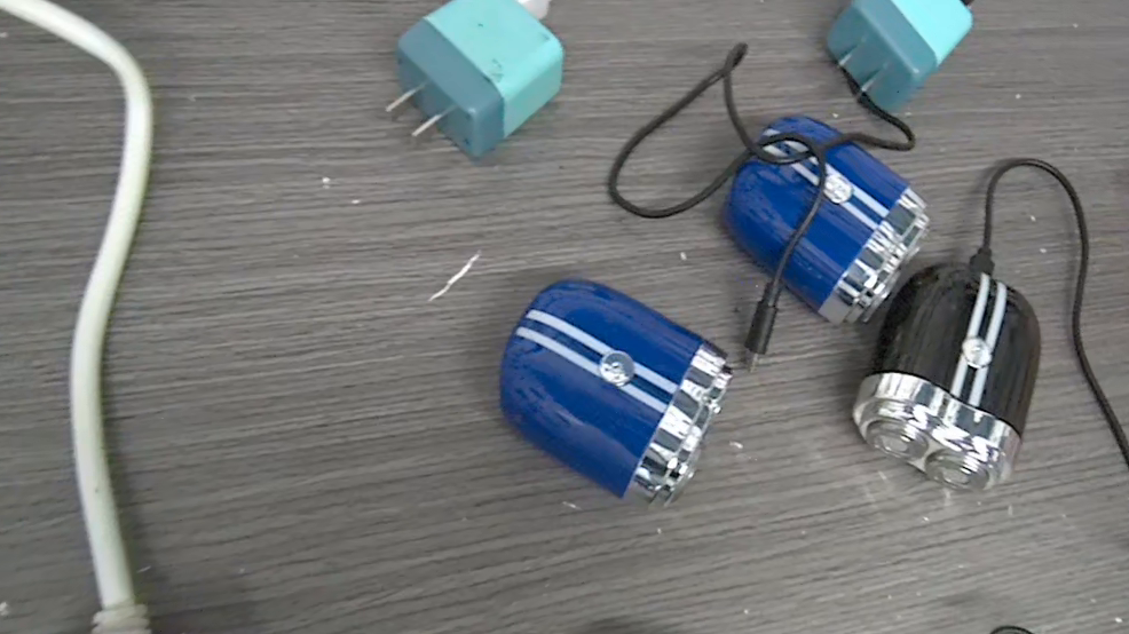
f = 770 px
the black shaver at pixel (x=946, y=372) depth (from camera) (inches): 10.0
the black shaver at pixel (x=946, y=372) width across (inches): 2.1
